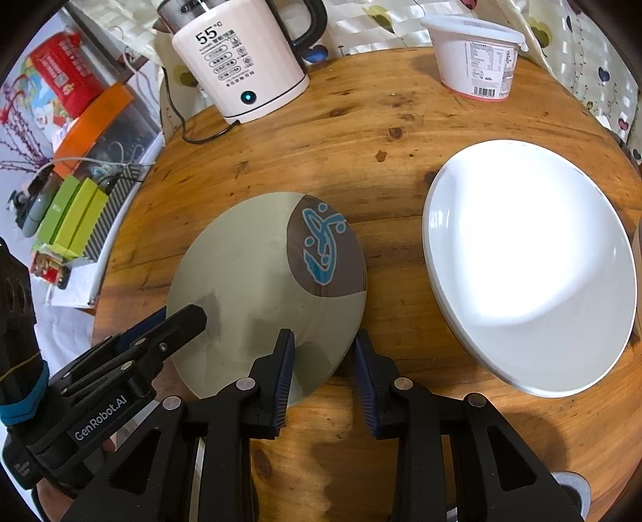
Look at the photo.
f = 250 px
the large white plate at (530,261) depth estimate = 9.1 centimetres
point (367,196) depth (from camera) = 16.8 centimetres
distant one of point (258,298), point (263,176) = Point (263,176)
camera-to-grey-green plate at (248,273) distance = 16.5 centimetres
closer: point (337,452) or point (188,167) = Point (337,452)
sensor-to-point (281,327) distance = 14.5 centimetres
